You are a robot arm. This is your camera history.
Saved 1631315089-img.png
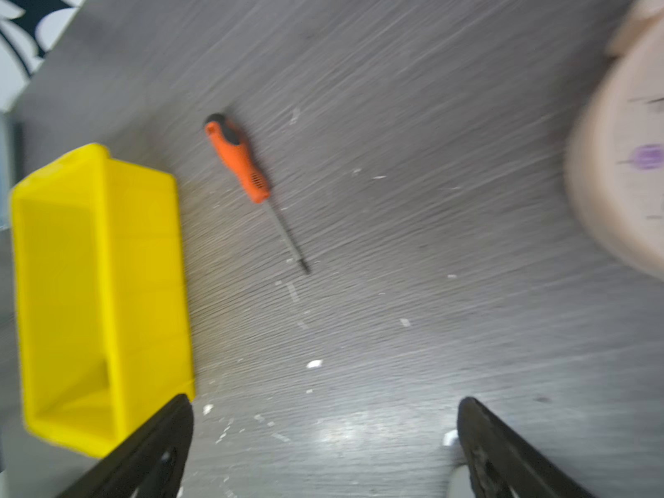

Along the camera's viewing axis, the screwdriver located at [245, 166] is 0.237m out.
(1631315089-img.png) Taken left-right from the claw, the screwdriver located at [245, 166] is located 0.067m to the left.
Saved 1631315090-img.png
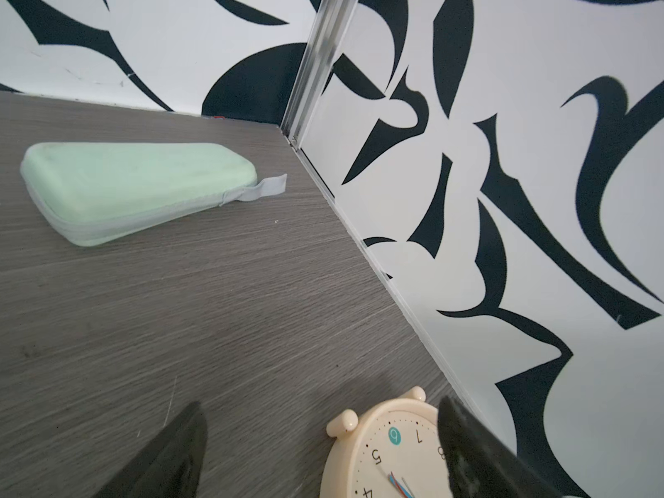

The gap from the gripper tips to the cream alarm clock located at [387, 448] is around 0.120m.
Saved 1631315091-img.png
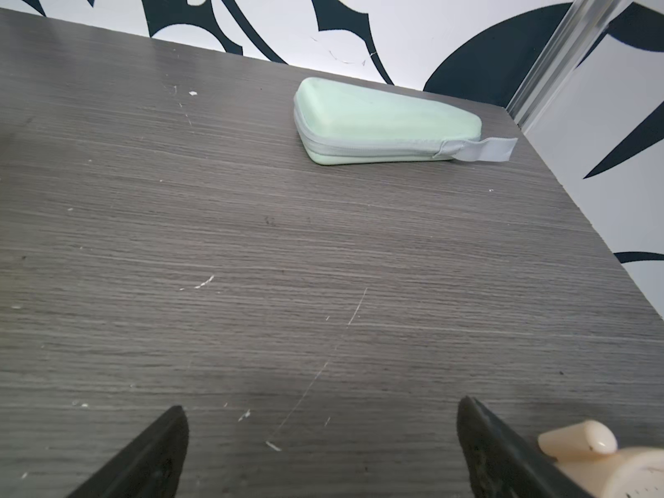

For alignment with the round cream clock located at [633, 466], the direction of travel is right.
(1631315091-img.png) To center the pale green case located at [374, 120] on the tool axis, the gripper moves 0.040m to the right and 0.073m up.
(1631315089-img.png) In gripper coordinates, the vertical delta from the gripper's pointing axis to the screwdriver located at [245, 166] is 0.039m up.
